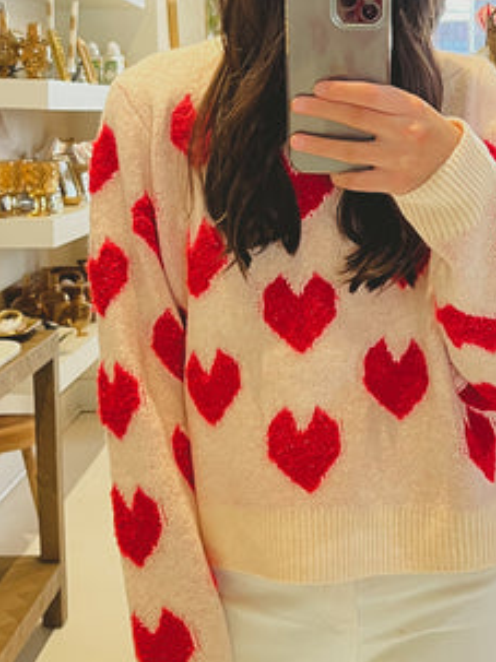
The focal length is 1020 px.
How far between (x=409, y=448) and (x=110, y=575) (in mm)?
2376

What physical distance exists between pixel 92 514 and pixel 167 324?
2836mm

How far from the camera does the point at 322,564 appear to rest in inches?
36.9

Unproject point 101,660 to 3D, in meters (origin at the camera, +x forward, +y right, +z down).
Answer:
(2.64, -0.35, 0.80)

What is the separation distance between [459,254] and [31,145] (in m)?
3.39

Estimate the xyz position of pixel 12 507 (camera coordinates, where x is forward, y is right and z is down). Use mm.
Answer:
(3783, -835, 616)

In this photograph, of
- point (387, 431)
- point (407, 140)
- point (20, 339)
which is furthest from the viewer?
point (20, 339)

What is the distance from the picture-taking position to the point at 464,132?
0.81 meters

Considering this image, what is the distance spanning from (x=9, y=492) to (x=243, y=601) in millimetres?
3093

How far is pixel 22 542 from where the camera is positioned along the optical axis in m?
3.43

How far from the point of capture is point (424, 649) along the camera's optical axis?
97 cm

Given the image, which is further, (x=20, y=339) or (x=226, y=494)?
(x=20, y=339)

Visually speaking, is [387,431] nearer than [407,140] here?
No

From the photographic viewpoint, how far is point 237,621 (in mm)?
985

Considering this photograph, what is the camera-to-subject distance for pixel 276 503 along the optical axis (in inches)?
37.0

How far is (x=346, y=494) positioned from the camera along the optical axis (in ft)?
3.08

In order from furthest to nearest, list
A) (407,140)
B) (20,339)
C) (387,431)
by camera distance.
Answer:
(20,339) > (387,431) > (407,140)

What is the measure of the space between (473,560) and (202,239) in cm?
38

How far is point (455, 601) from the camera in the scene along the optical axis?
96cm

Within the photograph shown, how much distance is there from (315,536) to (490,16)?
2.70m

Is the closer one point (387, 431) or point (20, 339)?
point (387, 431)

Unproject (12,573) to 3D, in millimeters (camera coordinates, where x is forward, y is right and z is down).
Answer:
(2693, -589, 598)

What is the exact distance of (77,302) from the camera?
3.87m
